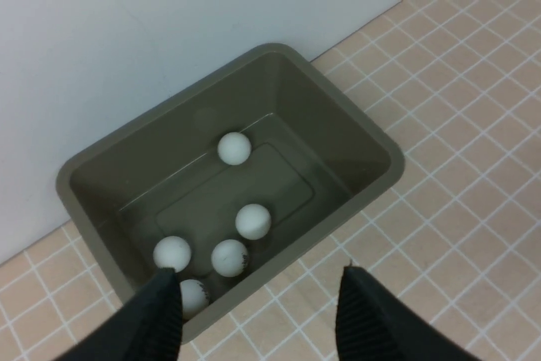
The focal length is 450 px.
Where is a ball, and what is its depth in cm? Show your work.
Position in the image: (234, 146)
Opposite edges: (227, 163), (241, 133)
Span in pixels = √((241 − 227)² + (163 − 133)²) = 33 px
Real span ≈ 3.9 cm
Depth = focal length × real span / span in pixels = 450 × 3.9 / 33 = 53.2 cm
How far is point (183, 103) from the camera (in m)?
0.501
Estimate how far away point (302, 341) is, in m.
0.465
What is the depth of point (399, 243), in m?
0.509
